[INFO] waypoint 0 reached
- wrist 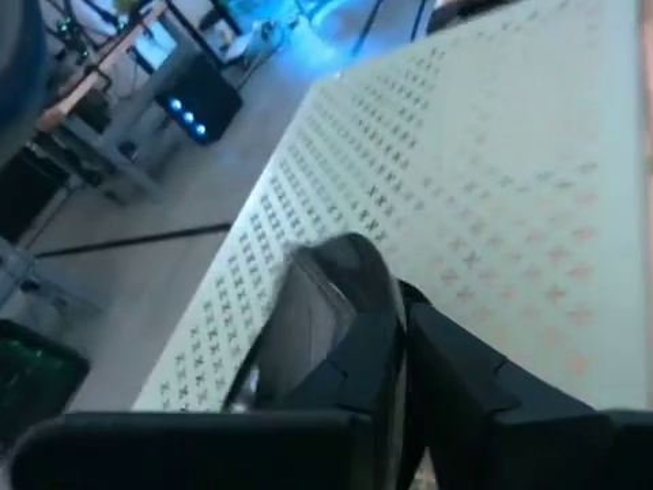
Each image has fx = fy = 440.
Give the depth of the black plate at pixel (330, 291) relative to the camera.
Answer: 0.12 m
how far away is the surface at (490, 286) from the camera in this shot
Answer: 0.16 m
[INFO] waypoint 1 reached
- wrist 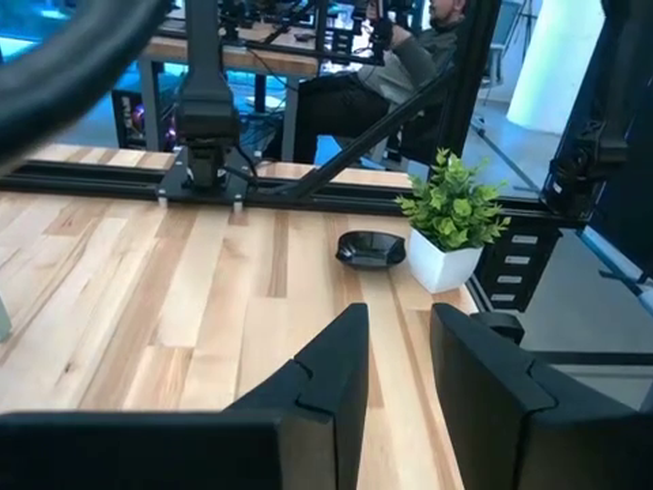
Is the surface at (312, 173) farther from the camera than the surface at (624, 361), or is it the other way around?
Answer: the surface at (624, 361)
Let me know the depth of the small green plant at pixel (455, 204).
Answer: 0.47 m
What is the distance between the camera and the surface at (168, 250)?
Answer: 0.57 m
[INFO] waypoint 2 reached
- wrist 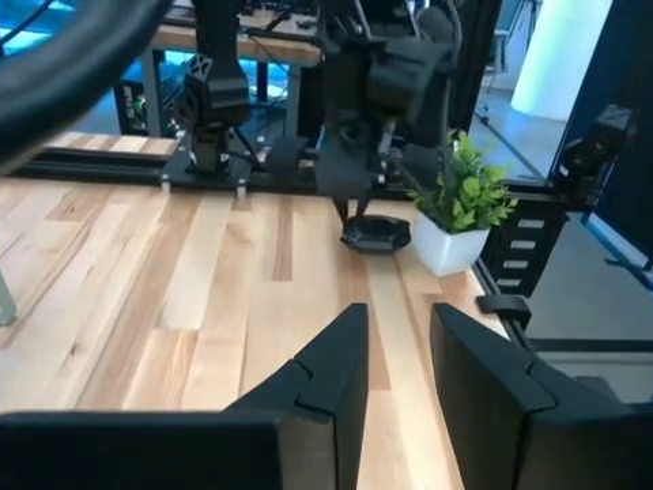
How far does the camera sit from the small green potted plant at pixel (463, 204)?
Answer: 0.47 m
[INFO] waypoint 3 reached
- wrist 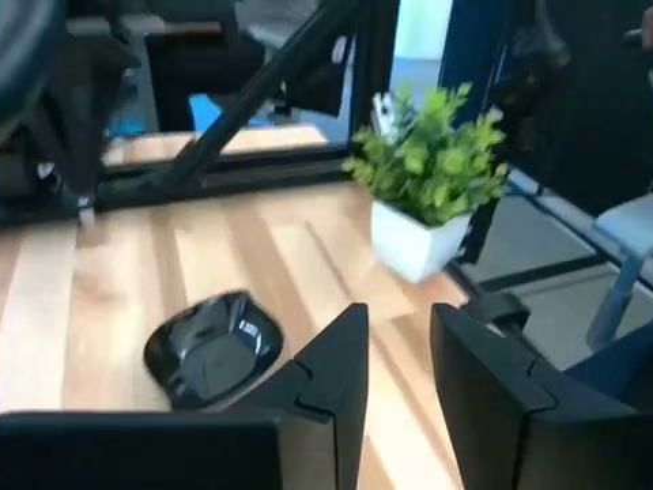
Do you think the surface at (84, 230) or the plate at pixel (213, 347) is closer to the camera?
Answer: the plate at pixel (213, 347)
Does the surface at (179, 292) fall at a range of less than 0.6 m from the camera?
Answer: yes
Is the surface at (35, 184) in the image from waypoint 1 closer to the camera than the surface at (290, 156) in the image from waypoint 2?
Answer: no
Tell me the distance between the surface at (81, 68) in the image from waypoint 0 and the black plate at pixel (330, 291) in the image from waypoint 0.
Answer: 3.63 m
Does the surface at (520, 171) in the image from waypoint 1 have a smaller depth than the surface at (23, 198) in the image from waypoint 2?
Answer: no
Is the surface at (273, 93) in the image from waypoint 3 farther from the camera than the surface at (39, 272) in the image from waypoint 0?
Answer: no
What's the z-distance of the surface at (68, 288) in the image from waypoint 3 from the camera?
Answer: 0.38 m
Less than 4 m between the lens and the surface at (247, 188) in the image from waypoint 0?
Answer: yes
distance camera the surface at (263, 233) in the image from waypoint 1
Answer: 0.62 m
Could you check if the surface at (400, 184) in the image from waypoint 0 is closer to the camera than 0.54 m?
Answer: yes
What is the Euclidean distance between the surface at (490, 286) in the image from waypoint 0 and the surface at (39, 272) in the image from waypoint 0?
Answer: 2.90 m
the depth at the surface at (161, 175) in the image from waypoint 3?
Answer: 0.49 m
